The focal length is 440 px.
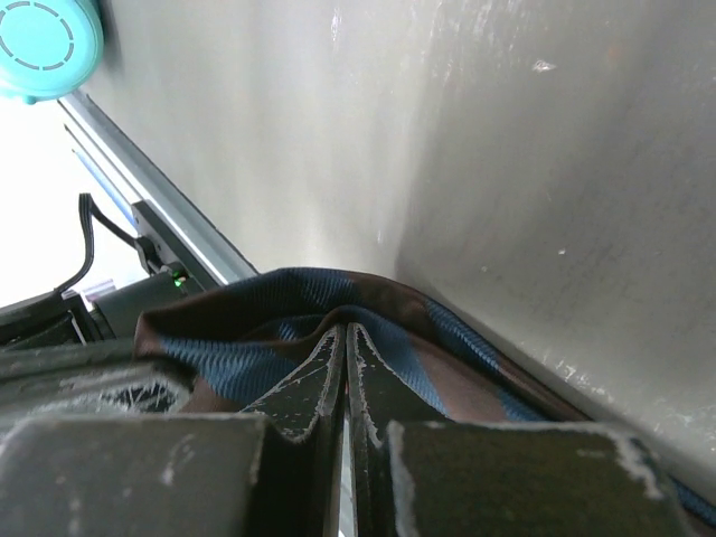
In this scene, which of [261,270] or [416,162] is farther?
[261,270]

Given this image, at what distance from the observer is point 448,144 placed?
0.112 meters

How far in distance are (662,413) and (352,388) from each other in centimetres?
7.0

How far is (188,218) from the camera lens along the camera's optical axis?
0.929 ft

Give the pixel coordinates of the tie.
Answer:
[256, 324]

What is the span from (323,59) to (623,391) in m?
0.122

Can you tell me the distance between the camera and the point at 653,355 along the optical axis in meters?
0.093

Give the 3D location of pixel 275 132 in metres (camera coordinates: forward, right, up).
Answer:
(0.169, -0.032, 0.054)

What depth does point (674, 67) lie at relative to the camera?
2.83 inches

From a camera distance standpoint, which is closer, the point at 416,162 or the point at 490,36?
the point at 490,36

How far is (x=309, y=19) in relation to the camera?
0.131m

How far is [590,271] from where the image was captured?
0.097m

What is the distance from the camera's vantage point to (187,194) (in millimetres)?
272

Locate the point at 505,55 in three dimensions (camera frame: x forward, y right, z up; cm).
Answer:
(9.2, 3.1, 4.6)

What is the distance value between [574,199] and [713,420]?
5.4cm

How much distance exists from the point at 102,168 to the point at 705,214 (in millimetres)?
468

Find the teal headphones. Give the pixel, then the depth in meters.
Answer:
[39,34], 0.229 meters

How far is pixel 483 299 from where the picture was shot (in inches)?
4.86

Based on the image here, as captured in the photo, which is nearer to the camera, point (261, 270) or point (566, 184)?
point (566, 184)
